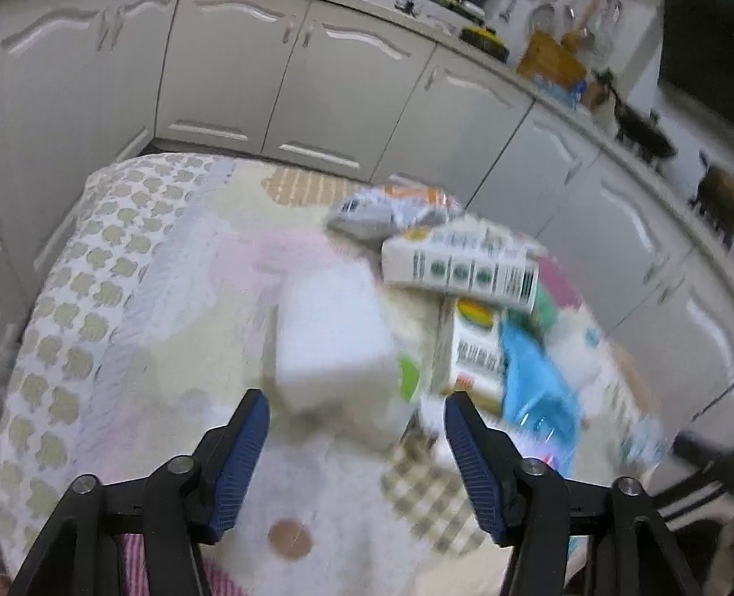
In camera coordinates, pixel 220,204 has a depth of 0.278 metres.
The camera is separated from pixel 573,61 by 1.165 metres.
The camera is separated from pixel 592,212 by 0.879 metres.
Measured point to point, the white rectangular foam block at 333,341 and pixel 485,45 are 1.677 metres apart.
